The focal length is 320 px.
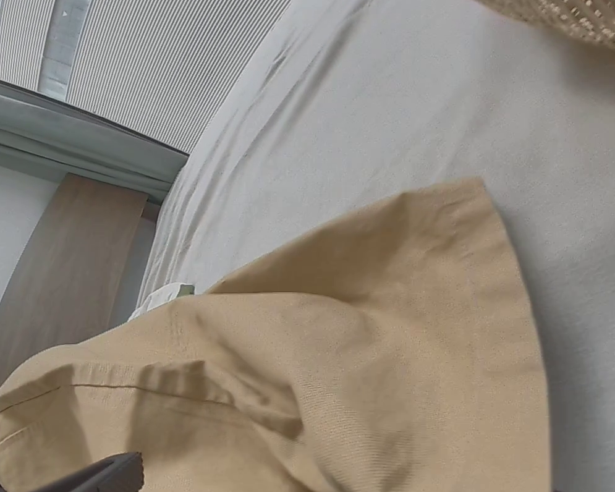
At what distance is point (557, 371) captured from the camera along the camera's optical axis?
90 millimetres

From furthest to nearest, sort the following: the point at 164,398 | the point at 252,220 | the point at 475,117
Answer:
1. the point at 252,220
2. the point at 475,117
3. the point at 164,398

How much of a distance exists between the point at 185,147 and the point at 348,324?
4.702 feet

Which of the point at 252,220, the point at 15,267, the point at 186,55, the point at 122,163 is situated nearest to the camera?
the point at 252,220

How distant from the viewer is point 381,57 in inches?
10.68

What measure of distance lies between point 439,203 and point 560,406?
86 mm

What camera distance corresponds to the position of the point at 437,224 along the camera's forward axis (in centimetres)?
12.0

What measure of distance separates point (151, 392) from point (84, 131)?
1.368m

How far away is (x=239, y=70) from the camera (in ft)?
3.736

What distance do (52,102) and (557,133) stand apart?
1.599 m

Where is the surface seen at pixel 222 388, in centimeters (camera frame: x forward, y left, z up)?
(12.5, 3.7, -6.0)

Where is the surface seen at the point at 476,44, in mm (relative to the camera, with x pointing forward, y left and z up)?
(178, -107, 131)

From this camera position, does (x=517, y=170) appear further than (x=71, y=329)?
No

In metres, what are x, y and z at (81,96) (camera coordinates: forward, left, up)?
(1.109, 0.915, 0.651)

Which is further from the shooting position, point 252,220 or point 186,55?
point 186,55

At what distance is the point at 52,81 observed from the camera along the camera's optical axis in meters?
1.037

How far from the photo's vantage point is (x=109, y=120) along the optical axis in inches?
47.40

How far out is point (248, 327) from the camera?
0.129 metres

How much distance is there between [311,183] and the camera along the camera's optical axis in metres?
0.294

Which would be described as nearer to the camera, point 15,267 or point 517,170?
point 517,170

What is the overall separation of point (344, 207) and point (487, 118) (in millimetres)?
113

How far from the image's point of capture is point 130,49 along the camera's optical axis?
1.019m

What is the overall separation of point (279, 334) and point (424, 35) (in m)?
0.251
